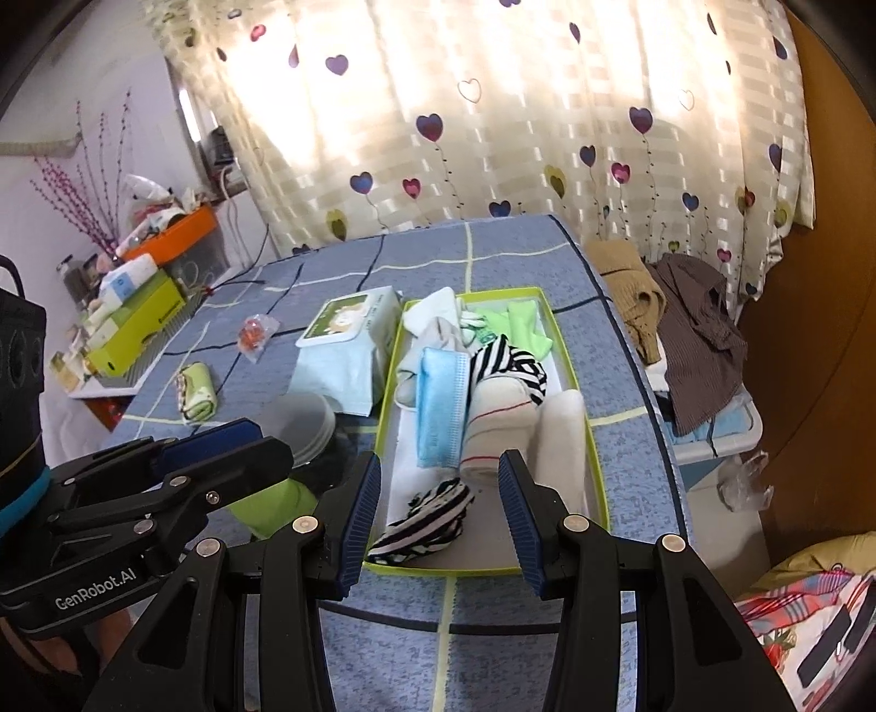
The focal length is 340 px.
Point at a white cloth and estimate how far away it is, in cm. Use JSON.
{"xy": [503, 414], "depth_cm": 22.0}
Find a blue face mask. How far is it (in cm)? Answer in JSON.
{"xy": [442, 382], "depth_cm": 22.7}
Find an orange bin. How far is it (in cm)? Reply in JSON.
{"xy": [196, 226], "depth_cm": 64.8}
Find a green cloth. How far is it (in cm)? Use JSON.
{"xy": [515, 322], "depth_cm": 32.6}
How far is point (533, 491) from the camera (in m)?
0.091
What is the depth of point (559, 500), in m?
0.087
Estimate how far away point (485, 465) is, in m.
0.205
